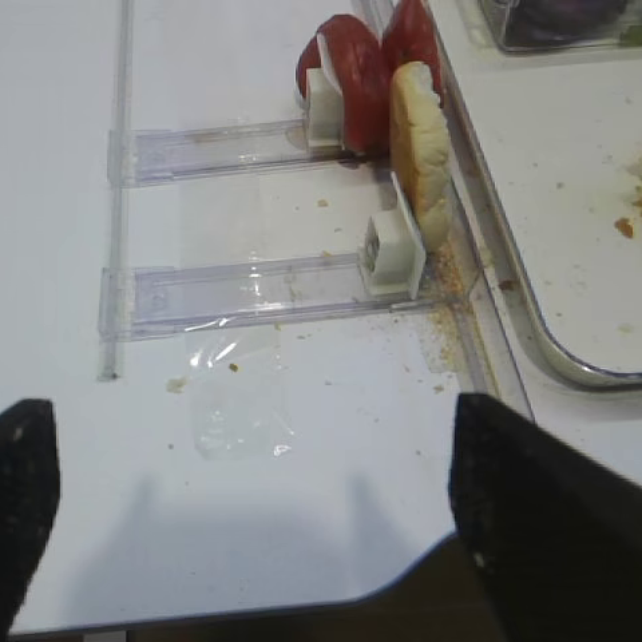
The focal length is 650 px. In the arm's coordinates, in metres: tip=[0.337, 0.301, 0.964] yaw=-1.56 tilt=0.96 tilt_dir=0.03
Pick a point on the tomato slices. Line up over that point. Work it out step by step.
Tomato slices: pixel (356, 75)
Spot straight below the gripper: (262, 588)
Offset right in the picture ≈ 0.051 m
Offset up in the picture ≈ 0.229 m
Picture right, in the arm's axes = (cos(yaw), sin(yaw)) = (cos(-1.56), sin(-1.56)) = (0.011, -1.000)
Picture up, in the arm's axes = (-sin(yaw), cos(yaw)) = (1.000, 0.011)
Move = offset right · picture right + offset up · picture up = 0.051 · (0.011, -1.000) + 0.229 · (1.000, 0.011) = (0.230, -0.048) m
New position = tip + move = (0.337, 0.301) + (0.230, -0.048) = (0.567, 0.253) m
Distance to move = √(0.230² + (-0.048)²) = 0.235 m
Lined up before moving (within 0.02 m)? 0.235 ≥ 0.02, so no
